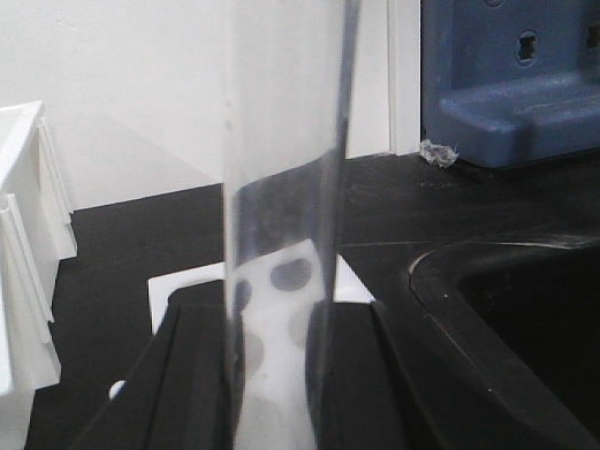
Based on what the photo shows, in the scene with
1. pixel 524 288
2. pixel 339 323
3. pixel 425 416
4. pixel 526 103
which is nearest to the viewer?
pixel 425 416

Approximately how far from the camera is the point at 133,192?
1.662 feet

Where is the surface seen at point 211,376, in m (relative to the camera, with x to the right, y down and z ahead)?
(-0.013, 0.023, 0.088)

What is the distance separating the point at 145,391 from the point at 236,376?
0.015m

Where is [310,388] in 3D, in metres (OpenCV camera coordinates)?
(0.002, 0.026, 0.092)

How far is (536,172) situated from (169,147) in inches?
11.96

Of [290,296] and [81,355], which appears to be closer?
[290,296]

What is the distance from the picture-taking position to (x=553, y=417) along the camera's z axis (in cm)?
25.7

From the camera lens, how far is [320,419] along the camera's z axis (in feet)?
0.289

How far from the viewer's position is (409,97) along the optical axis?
0.515 metres

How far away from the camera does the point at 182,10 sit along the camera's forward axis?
1.476ft

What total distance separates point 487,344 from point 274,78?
0.251m

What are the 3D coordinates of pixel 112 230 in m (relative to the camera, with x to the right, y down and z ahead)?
(-0.151, 0.005, 0.457)

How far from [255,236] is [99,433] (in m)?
0.034

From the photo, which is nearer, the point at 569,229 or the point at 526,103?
the point at 569,229

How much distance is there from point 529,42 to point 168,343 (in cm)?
48.8

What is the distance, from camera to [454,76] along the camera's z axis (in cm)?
49.3

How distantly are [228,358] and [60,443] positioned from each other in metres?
0.213

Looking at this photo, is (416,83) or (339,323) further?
(416,83)

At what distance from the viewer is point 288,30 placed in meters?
0.078

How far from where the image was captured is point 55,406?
0.284 metres

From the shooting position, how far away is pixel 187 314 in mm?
104

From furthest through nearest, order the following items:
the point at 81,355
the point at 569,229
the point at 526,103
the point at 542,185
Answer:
1. the point at 526,103
2. the point at 542,185
3. the point at 569,229
4. the point at 81,355
